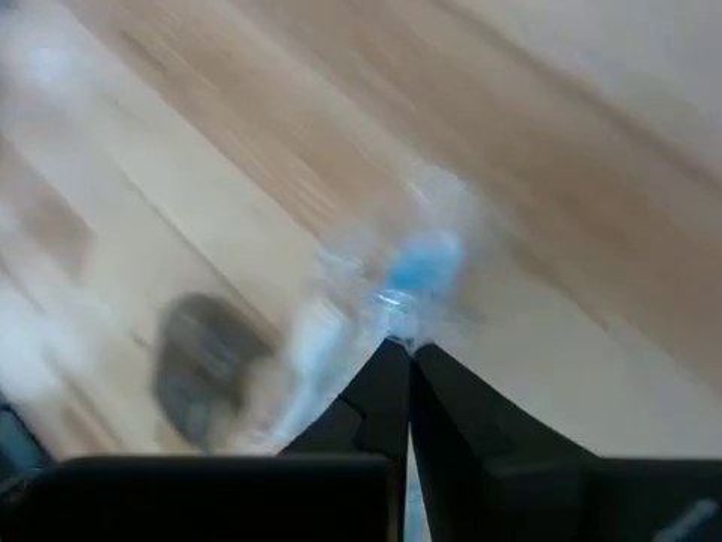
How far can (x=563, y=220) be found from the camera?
4.73 inches

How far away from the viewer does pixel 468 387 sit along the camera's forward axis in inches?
3.09

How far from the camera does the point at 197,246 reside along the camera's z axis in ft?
0.646

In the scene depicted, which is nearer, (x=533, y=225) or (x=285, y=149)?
(x=533, y=225)

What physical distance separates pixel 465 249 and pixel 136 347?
7.39 inches

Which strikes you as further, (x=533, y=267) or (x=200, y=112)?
(x=200, y=112)

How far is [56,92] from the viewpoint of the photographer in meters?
0.214

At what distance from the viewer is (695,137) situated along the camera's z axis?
101 millimetres

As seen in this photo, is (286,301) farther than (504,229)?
Yes

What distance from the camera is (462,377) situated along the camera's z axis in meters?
0.083

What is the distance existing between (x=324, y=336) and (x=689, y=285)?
0.111 metres

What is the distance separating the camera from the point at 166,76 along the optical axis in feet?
0.576

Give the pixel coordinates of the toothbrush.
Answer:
(394, 334)

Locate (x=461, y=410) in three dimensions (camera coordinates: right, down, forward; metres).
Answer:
(0.014, 0.020, 0.071)

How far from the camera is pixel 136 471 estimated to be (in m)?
0.035

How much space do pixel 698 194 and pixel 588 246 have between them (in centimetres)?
2.5

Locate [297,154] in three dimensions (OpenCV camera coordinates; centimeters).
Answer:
(-2.0, -3.7, 15.6)

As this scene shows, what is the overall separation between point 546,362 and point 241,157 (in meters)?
0.118
